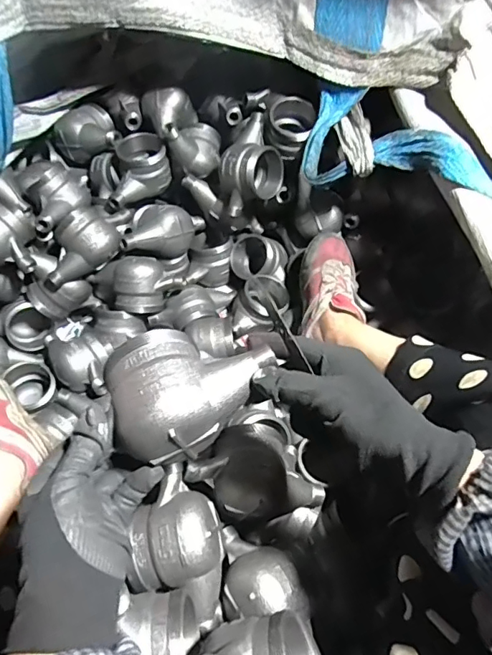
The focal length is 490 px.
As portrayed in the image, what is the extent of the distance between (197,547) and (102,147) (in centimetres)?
65.0

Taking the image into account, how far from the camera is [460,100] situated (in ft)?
2.037

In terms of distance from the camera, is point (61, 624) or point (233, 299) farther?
point (233, 299)

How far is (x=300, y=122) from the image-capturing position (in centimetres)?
78.9

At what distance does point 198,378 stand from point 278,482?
21.3 cm

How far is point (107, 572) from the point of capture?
1.013ft

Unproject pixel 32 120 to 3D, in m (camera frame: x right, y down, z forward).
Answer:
(-0.351, -0.341, 0.812)

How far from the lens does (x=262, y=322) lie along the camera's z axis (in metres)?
0.796

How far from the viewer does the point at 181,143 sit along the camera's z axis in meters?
0.788

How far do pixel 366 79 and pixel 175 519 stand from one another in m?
0.632

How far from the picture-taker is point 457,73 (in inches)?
23.98

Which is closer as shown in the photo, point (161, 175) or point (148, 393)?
point (148, 393)

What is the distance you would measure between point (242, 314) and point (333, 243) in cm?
18.4

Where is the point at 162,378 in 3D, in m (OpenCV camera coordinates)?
(-0.059, 0.036, 0.348)

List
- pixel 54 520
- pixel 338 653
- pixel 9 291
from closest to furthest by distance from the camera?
pixel 54 520, pixel 338 653, pixel 9 291

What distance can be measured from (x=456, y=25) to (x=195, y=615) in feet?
2.394

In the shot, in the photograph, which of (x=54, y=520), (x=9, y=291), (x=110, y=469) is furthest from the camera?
(x=9, y=291)

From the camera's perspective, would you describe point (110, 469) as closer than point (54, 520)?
No

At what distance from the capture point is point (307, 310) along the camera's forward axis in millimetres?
703

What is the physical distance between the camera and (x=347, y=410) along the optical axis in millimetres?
327

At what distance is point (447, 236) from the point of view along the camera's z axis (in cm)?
76.0

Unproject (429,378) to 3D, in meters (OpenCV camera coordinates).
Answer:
(0.182, 0.051, 0.489)

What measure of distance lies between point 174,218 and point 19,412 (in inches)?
14.37
